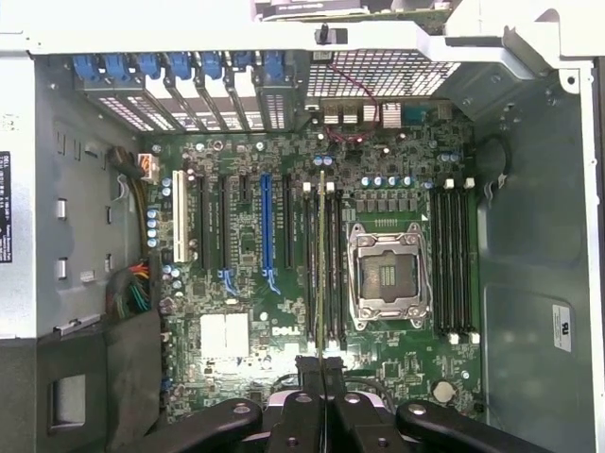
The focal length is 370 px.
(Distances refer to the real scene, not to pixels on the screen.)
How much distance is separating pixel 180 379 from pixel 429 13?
398 millimetres

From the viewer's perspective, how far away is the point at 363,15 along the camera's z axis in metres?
0.306

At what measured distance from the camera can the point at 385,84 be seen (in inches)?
12.00

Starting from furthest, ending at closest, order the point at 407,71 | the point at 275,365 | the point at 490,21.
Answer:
the point at 490,21
the point at 275,365
the point at 407,71

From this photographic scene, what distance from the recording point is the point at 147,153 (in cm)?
36.0

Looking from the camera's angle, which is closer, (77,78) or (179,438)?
(179,438)

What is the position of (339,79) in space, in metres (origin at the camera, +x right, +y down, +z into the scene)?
(0.030, -0.120, 0.295)

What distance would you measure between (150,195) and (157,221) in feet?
0.086

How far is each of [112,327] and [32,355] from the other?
5.0 centimetres

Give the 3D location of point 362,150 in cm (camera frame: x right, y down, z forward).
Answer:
(6.0, -7.9, 36.5)

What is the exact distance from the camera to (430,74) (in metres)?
0.286

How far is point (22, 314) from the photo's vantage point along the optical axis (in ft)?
0.692

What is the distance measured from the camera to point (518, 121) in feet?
0.970

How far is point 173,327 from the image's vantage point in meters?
0.356

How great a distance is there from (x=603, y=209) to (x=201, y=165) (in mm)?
315

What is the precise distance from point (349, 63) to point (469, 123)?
17.0cm

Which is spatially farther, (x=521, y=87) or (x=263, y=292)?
(x=263, y=292)

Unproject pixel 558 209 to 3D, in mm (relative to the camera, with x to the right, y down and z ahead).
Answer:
(174, -14, 250)

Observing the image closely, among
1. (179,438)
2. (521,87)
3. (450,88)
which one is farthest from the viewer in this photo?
(450,88)

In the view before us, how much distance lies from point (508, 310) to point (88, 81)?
37.4 cm

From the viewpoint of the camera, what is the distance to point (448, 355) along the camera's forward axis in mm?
363

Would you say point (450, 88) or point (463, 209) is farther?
point (463, 209)

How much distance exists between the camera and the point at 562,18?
0.222m
